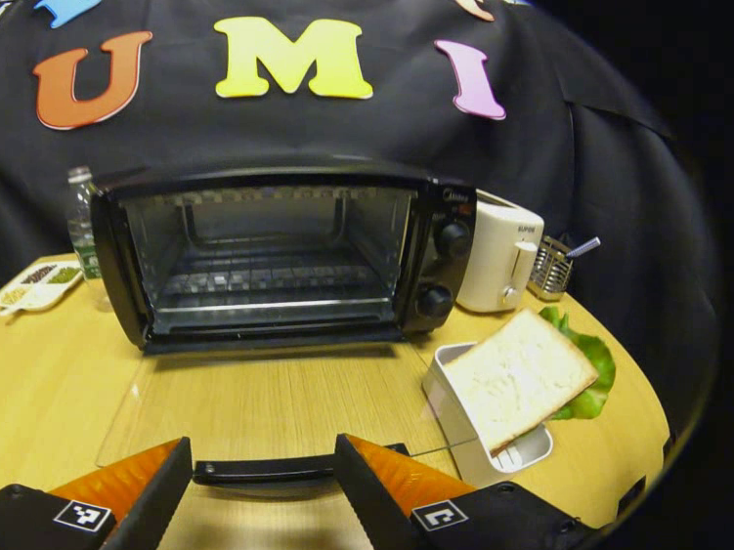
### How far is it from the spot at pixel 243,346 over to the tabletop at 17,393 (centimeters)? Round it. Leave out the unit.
28

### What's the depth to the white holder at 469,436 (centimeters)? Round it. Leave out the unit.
20

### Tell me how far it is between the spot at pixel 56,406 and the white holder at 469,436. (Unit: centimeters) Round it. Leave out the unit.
38

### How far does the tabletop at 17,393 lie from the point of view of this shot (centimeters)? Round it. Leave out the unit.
14

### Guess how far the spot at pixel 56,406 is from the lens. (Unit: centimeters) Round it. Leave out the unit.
16

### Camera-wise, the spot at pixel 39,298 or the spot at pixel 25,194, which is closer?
spot at pixel 39,298

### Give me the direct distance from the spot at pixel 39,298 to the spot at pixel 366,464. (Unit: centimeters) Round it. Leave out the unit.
51

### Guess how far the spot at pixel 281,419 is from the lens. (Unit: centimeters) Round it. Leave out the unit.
23

